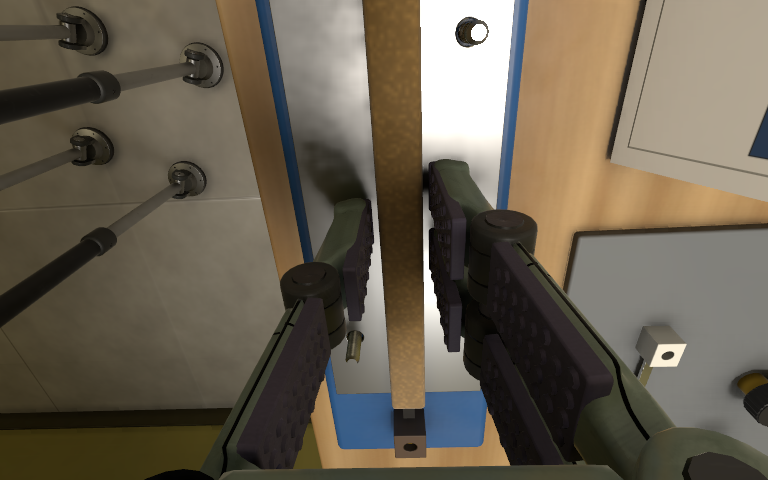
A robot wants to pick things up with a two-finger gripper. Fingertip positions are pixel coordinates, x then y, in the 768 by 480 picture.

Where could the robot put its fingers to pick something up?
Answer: [[622, 340], [687, 340]]

